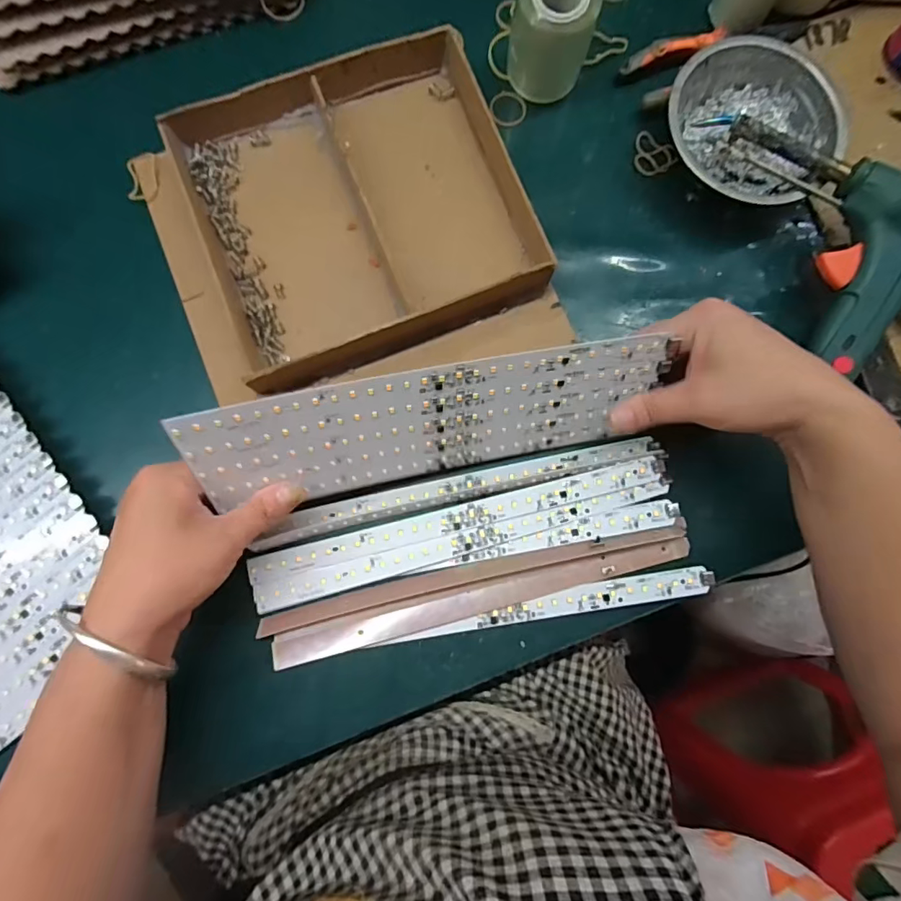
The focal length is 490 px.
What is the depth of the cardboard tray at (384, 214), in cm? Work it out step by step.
Edges: (177, 287), (519, 177)
Physical span ≈ 25.5 cm
Span in the image = sqrt((519 - 177)^2 + (287 - 177)^2) = 359 px
Distance from the camera = focal length * physical span / span in the image = 490 * 25.5 / 359 = 34.8 cm
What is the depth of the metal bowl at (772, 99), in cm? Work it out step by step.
Edges: (667, 119), (846, 119)
Physical span ≈ 13.4 cm
Span in the image = 846 - 667 = 179 px
Distance from the camera = focal length * physical span / span in the image = 490 * 13.4 / 179 = 36.7 cm
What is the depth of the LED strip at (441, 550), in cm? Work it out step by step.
Edges: (253, 595), (675, 504)
Physical span ≈ 28.8 cm
Span in the image = sqrt((675 - 253)^2 + (595 - 504)^2) = 432 px
Distance from the camera = focal length * physical span / span in the image = 490 * 28.8 / 432 = 32.7 cm
